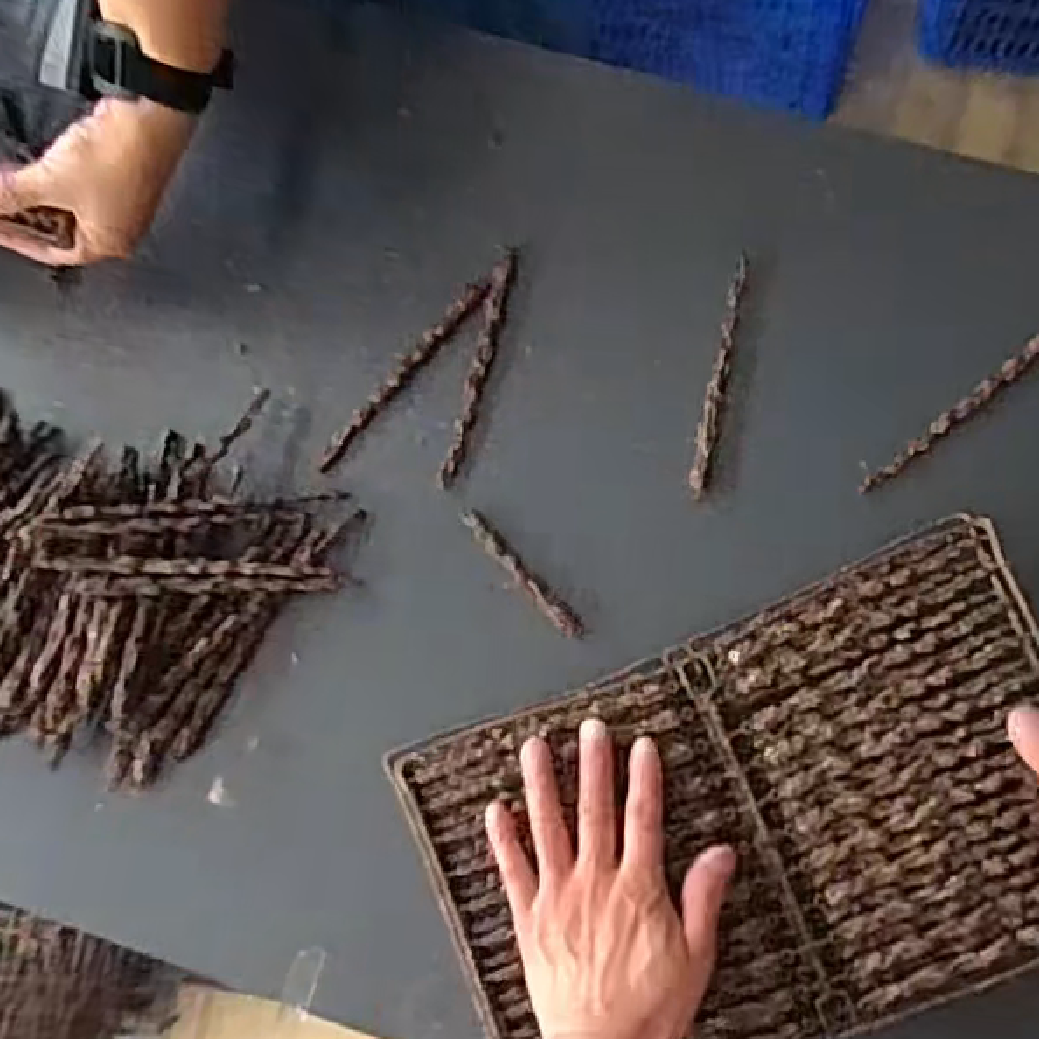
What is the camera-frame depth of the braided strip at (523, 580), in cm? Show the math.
Opposite edges: (464, 511), (582, 635)
Actual size across the view ≈ 10.1 cm
Size in pixels = √((582 − 464)² + (635 − 511)²) = 171 px
Focal length ≈ 1000 px
Distance from the camera = focal length × actual size / size in pixels = 1000 × 10.1 / 171 = 59.1 cm
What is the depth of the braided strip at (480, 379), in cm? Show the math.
Opposite edges: (509, 246), (450, 487)
Actual size across the view ≈ 15.2 cm
Size in pixels = √((509 − 450)² + (487 − 246)²) = 248 px
Distance from the camera = focal length × actual size / size in pixels = 1000 × 15.2 / 248 = 61.3 cm
